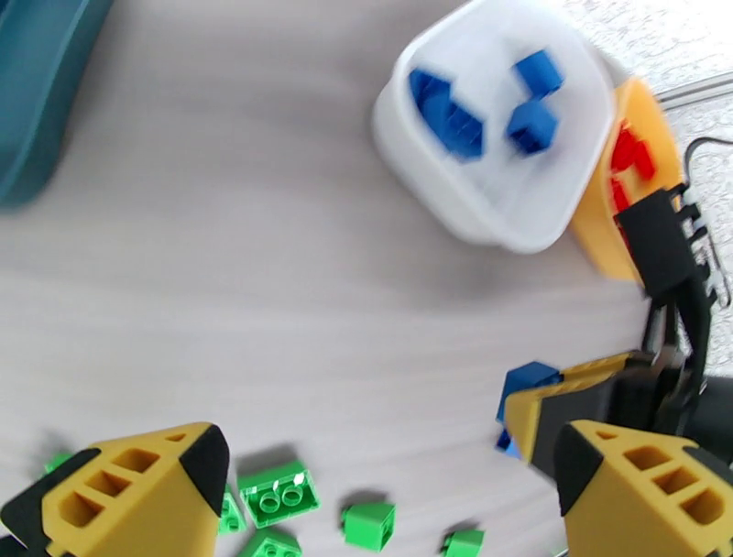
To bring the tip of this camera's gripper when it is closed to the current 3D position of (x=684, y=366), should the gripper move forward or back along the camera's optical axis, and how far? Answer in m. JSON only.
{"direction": "forward", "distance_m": 0.039}

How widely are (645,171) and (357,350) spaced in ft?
1.462

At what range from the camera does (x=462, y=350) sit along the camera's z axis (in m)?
0.292

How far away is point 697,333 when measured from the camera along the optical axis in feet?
0.380

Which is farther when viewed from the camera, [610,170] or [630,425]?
[610,170]

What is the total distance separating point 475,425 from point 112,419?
0.278 meters

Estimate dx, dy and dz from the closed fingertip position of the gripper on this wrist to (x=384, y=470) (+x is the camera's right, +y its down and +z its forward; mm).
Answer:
(1, 102, 170)

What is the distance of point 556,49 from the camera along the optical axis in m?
0.303

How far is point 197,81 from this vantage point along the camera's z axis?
0.688 ft

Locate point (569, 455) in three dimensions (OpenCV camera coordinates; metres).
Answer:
(0.050, 0.049, 0.083)

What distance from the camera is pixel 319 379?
243 millimetres

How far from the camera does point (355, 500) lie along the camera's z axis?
0.821ft

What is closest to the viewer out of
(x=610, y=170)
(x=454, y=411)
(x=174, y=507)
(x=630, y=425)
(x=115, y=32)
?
(x=174, y=507)

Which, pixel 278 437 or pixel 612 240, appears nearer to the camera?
pixel 278 437

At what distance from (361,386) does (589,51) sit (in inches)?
14.60

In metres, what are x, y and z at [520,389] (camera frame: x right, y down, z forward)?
(0.077, 0.065, 0.192)

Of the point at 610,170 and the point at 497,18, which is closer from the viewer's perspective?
the point at 497,18

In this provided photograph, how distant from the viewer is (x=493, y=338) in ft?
1.005

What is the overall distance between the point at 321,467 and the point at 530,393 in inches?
6.08

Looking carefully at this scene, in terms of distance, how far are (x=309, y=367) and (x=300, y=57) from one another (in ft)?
0.709

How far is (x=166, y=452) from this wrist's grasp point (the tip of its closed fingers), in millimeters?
55

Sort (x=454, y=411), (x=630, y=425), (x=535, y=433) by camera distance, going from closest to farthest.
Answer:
(x=630, y=425), (x=535, y=433), (x=454, y=411)

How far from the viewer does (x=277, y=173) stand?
0.769ft

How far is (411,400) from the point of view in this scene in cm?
27.2

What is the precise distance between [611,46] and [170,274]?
0.640 meters

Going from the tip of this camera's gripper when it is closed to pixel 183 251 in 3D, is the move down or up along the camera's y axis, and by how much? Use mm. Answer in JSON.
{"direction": "up", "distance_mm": 59}

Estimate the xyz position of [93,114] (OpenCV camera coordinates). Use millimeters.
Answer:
(-187, -102, 178)
